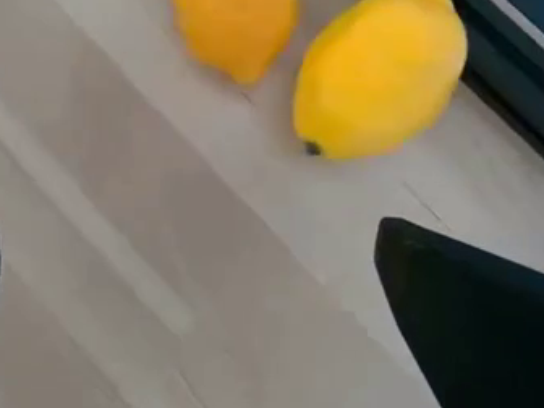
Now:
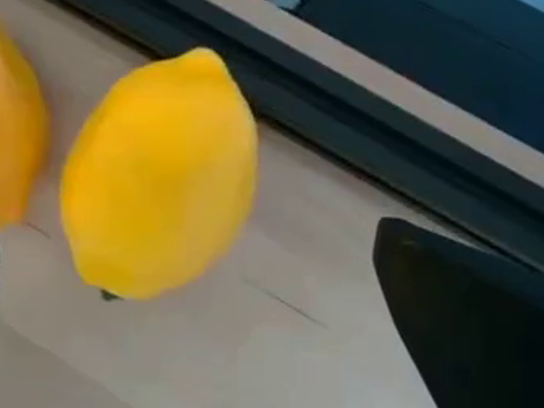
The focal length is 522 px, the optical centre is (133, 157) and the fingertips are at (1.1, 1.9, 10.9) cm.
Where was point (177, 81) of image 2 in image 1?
[421, 5]
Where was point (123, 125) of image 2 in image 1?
[372, 26]
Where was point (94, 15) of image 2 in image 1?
out of view
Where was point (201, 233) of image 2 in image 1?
[406, 116]
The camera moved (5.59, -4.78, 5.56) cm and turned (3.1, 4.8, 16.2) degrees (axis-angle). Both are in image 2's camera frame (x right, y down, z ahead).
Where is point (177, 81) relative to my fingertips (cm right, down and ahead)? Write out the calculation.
Same point in image 1: (421, 5)
Lens distortion: small
Corrected for the turn = (421, 5) rotated by (-3.1, -4.8, -16.2) degrees = (316, -24)
Parallax in x = 316 - 177 = 139 px
Pixels from centre = 316 - 133 = 183 px
Depth = (focal length * move right - pixels from centre * move ahead) / parallax = (522 * 5.59 - 183 * 5.56) / 139 = (2917.98 - 1017.48) / 139 = 1900.5 / 139 = 13.7 cm
Right of the camera = (x - centre x) * depth / focal length = (177 - 133) * 13.7 / 522 = 1.2 cm
Down from the camera = (y - centre y) * depth / focal length = (81 - 157) * 13.7 / 522 = -2.0 cm
Offset = (right, down, depth) - fingertips = (1.2, -2.0, 13.7) - (1.1, 1.9, 10.9) = (0.1, -3.9, 2.8) cm
Would the fingertips close on that exact spot? no
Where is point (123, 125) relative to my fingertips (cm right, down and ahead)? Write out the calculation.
Same point in image 1: (372, 26)
Lens distortion: small
Corrected for the turn = (372, 26) rotated by (-3.1, -4.8, -16.2) degrees = (279, 6)
Parallax in x = 279 - 123 = 156 px
Pixels from centre = 279 - 133 = 146 px
Depth = (focal length * move right - pixels from centre * move ahead) / parallax = (522 * 5.59 - 146 * 5.56) / 156 = (2917.98 - 811.76) / 156 = 2106.22 / 156 = 13.5 cm
Right of the camera = (x - centre x) * depth / focal length = (123 - 133) * 13.5 / 522 = -0.3 cm
Down from the camera = (y - centre y) * depth / focal length = (125 - 157) * 13.5 / 522 = -0.8 cm
Offset = (right, down, depth) - fingertips = (-0.3, -0.8, 13.5) - (1.1, 1.9, 10.9) = (-1.4, -2.7, 2.6) cm
Would the fingertips close on that exact spot? no
